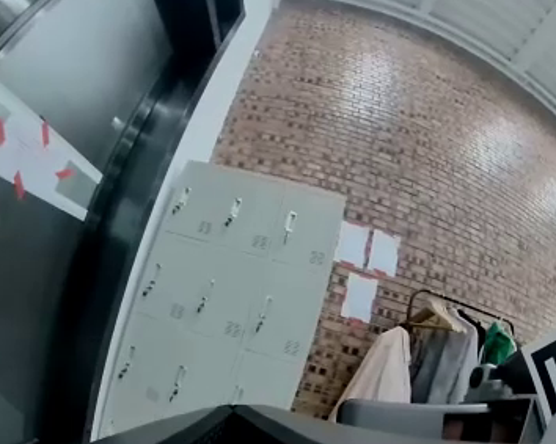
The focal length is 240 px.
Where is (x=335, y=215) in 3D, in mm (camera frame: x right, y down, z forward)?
(302, -38, 1281)

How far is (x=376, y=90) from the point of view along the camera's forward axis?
2.352 metres

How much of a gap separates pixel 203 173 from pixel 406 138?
185.6cm

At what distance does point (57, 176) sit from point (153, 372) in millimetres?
985

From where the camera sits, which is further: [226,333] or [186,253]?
[186,253]

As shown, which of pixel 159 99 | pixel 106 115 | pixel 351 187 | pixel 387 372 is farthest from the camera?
pixel 351 187

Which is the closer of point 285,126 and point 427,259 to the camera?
point 427,259

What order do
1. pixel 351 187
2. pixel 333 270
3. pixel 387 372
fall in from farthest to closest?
pixel 351 187, pixel 333 270, pixel 387 372

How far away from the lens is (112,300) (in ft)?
2.749

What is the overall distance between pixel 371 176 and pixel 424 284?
0.925m

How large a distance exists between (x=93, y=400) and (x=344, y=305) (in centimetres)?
158.8

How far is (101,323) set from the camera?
79.2cm

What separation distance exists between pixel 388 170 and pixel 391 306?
43.14 inches

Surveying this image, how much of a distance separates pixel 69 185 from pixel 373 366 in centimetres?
174.4

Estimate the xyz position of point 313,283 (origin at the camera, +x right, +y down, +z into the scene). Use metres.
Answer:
(0.177, 0.292, 1.134)

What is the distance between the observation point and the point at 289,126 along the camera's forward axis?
80.01 inches

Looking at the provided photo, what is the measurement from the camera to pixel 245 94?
2137 millimetres

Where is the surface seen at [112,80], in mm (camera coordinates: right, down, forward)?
(-695, -686, 887)

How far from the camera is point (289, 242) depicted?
1.199 m

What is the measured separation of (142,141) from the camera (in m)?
1.147

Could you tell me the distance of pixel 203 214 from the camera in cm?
121.2

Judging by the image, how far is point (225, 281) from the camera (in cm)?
109.2

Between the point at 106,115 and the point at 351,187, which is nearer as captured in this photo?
the point at 106,115
